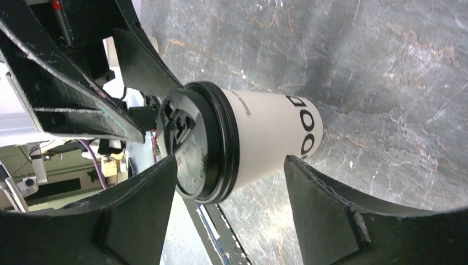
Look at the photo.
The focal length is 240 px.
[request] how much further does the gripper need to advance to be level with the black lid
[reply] 1.2 centimetres
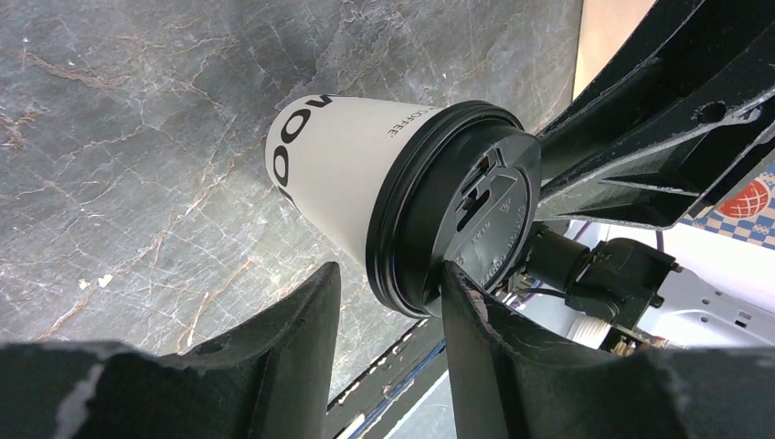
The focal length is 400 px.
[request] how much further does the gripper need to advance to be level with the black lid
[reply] 0.6 centimetres
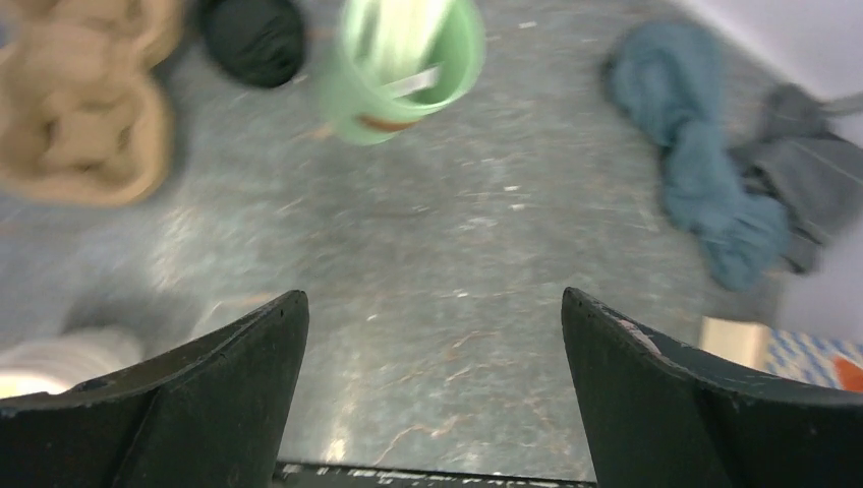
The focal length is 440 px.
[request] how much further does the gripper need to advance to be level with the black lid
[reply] 31.8 centimetres
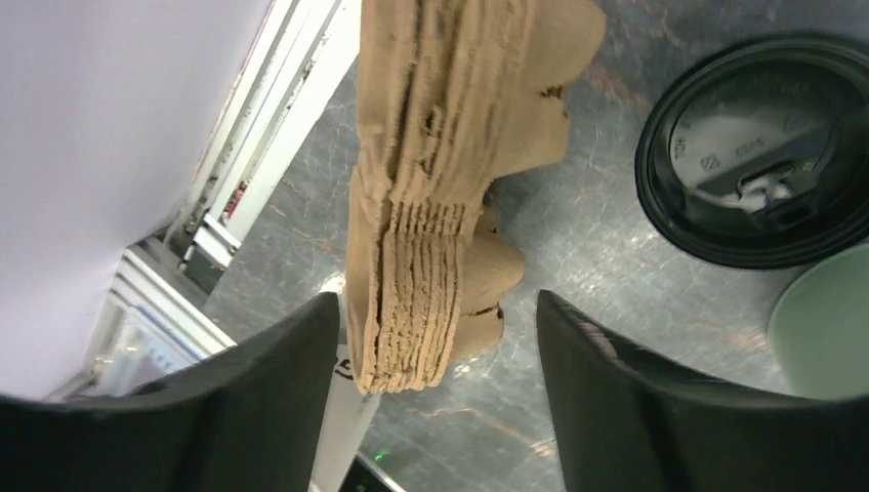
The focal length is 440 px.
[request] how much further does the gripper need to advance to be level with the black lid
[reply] 6.6 centimetres
